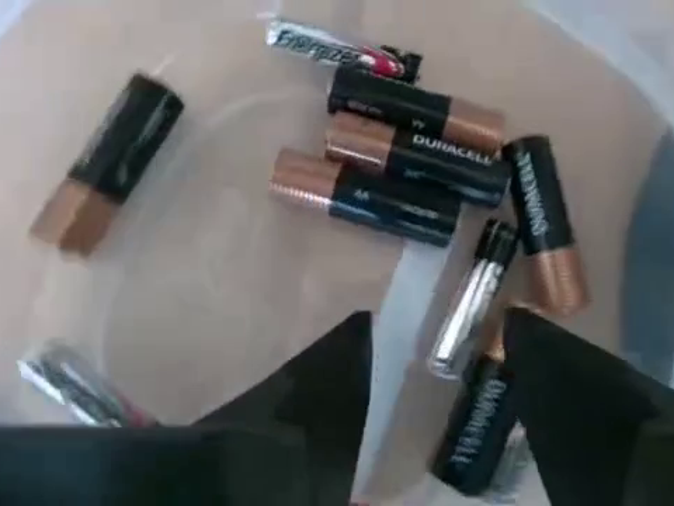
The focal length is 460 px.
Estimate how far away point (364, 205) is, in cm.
12.1
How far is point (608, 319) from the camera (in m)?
0.13
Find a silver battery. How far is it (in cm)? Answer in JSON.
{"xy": [472, 298], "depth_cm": 12.2}
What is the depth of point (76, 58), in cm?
13.2
